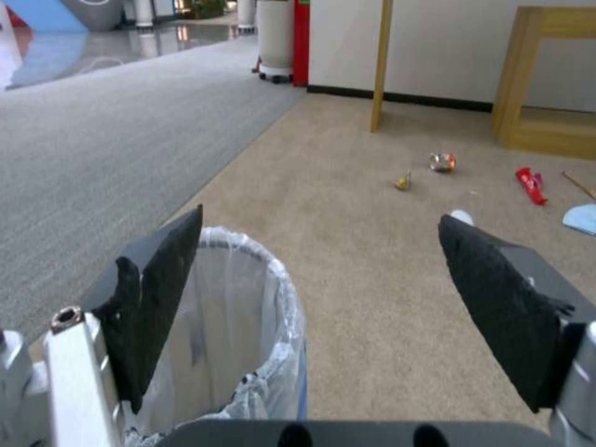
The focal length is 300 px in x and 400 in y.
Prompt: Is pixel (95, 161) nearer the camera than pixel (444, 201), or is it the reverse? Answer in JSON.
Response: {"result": "pixel (444, 201)"}

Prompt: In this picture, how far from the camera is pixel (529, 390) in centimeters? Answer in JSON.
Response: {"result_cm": 8}

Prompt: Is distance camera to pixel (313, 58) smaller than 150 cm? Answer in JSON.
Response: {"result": false}

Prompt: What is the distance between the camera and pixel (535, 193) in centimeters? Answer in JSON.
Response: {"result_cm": 110}

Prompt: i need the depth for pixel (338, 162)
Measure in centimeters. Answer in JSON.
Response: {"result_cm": 134}

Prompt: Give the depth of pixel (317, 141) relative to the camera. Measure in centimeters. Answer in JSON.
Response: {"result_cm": 153}

